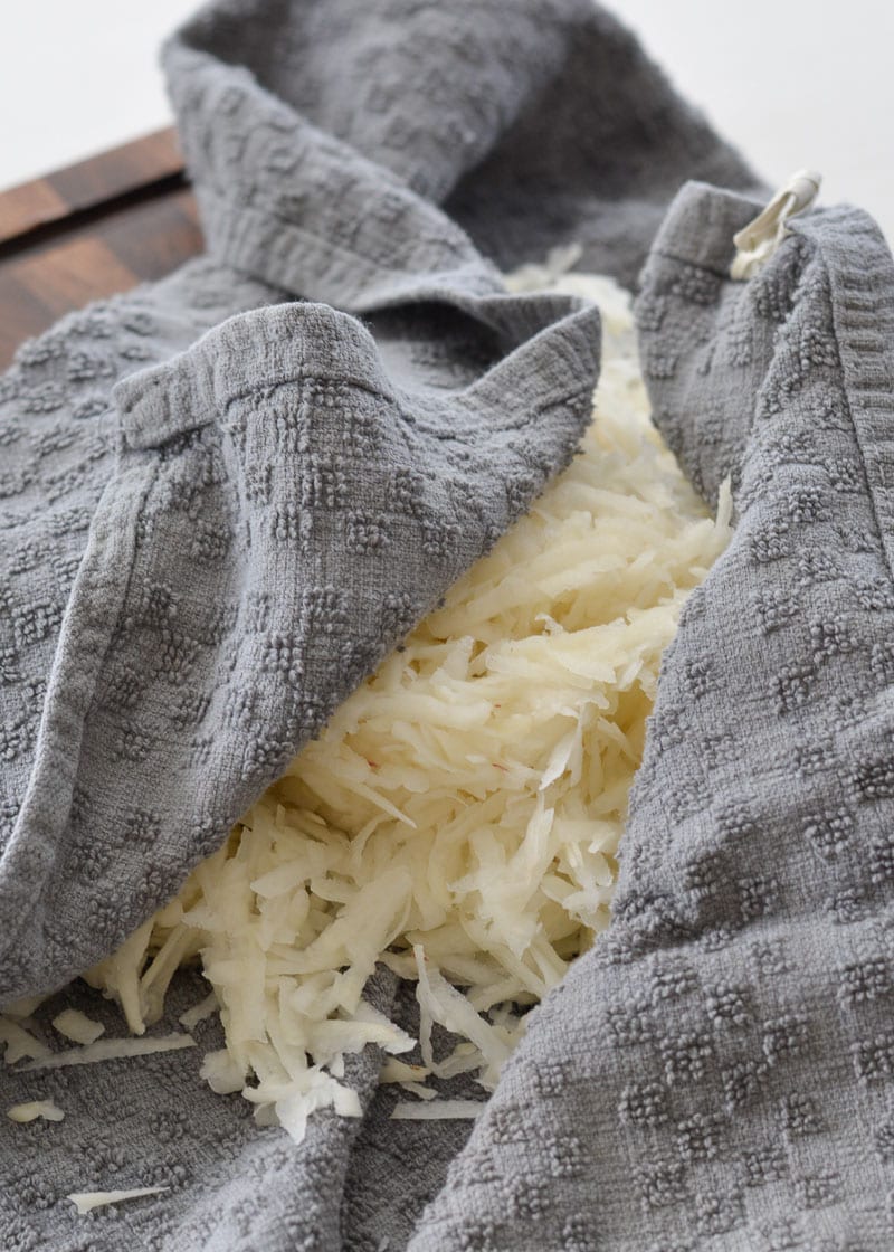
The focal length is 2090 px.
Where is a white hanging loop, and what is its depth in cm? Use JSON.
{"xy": [772, 223], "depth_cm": 55.2}
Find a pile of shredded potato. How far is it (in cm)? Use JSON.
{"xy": [448, 790], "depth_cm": 49.6}
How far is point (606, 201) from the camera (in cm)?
71.0
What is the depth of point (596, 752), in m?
0.500
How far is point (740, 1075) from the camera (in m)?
0.446
